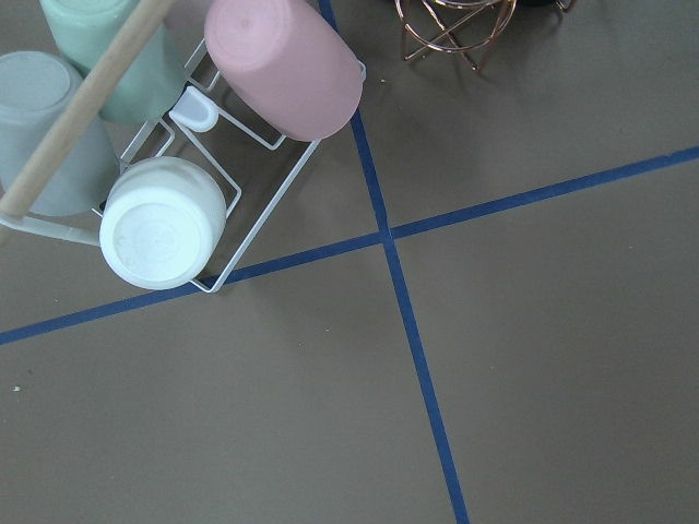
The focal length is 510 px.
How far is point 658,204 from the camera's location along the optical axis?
1.344 ft

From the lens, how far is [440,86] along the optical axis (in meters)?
0.427

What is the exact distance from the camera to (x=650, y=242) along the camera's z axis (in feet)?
1.342

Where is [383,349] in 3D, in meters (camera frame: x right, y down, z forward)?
(0.028, 0.071, 0.422)

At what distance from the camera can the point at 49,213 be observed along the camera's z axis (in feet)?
1.117

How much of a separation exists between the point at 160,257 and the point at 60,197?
110mm

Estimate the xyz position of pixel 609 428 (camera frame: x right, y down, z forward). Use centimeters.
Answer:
(20.8, 13.1, 40.6)

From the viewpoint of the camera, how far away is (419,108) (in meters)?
0.428

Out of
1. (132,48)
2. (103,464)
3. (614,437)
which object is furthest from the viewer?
(103,464)

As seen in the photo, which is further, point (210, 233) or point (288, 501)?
point (288, 501)

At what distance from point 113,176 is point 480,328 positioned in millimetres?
303

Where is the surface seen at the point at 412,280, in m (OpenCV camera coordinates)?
(0.052, 0.012, 0.423)

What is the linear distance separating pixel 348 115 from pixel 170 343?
0.243m

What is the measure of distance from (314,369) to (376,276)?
94 millimetres

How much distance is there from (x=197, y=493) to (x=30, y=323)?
209 millimetres

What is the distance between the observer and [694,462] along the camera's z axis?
1.312 ft

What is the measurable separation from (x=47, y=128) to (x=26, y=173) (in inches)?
1.48

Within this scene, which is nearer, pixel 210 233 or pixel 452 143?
pixel 210 233

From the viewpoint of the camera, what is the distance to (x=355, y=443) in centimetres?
42.1

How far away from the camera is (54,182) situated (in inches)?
12.64

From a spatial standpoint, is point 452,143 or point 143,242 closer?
point 143,242

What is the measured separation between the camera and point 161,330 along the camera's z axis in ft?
1.434

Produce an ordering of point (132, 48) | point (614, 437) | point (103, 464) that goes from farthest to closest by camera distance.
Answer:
point (103, 464)
point (614, 437)
point (132, 48)
